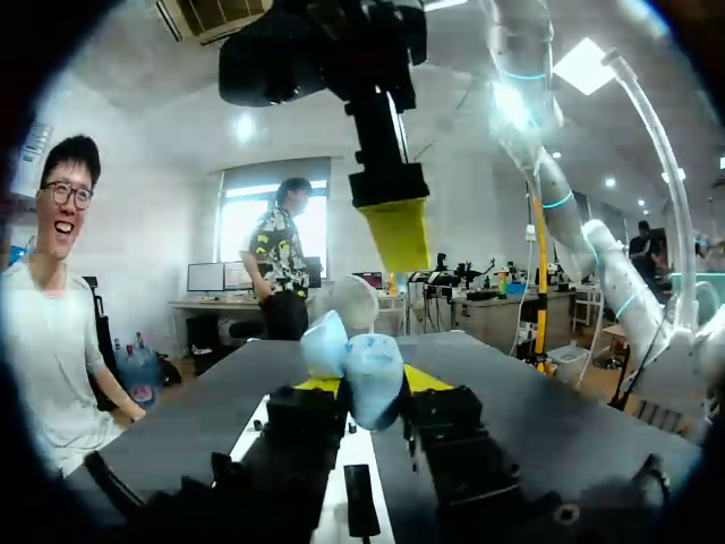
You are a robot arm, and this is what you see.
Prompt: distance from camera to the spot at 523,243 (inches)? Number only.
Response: 110.2

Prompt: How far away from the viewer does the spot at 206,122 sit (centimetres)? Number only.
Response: 164.2

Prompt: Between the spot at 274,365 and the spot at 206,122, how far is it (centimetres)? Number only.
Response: 263.9

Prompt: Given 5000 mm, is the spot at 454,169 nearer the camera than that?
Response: Yes

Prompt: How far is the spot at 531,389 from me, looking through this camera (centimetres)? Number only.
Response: 29.5

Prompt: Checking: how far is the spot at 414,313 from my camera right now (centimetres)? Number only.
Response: 256.0

